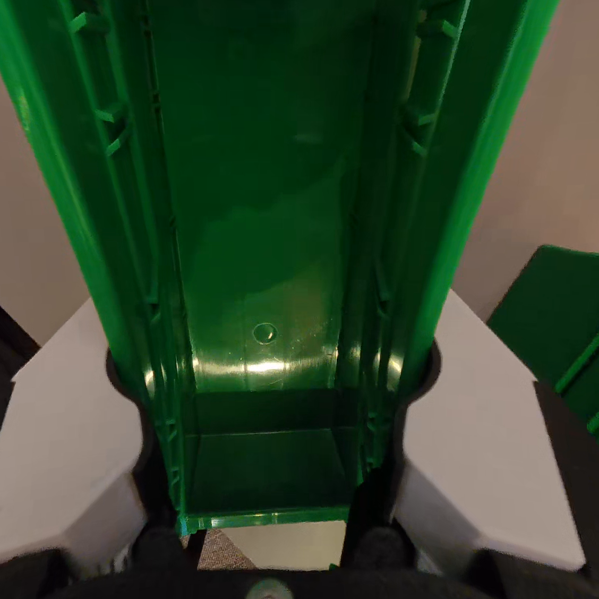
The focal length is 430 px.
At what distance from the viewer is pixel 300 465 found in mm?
202

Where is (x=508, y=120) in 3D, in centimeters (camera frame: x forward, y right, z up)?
(7.5, 3.5, 3.0)

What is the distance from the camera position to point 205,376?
0.209 meters

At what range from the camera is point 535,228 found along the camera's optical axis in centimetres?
28.0

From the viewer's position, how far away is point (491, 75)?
0.074 m

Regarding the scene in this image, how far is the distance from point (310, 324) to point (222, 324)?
4.1 cm

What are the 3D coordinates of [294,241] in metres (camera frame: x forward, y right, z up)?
(0.181, -0.003, 0.024)

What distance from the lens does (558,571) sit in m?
0.058

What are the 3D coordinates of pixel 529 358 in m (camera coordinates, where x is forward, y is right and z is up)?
(0.238, 0.123, -0.033)

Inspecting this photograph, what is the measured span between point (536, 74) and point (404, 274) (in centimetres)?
21.5

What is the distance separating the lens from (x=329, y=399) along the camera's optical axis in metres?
0.215

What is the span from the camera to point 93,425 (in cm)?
7.4

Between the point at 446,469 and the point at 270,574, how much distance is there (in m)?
0.034

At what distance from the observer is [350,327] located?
180mm

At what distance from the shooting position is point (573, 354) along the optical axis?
0.206 m
